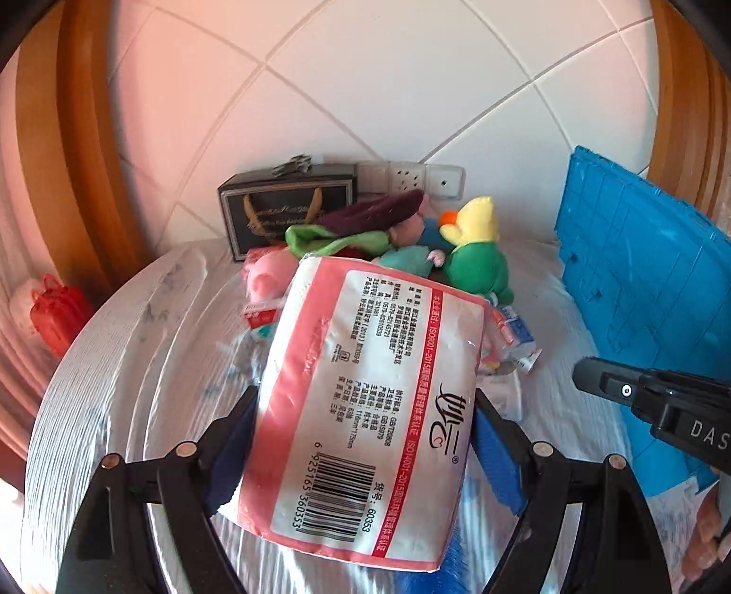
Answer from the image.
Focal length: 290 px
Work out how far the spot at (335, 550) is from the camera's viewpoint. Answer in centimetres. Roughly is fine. about 7cm
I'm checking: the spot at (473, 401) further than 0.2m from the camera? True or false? false
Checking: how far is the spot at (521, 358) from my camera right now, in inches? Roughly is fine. about 14in
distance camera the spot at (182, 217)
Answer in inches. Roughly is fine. about 25in
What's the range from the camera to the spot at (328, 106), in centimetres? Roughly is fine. about 50cm
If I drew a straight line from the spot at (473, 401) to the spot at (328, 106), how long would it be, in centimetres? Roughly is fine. about 60cm
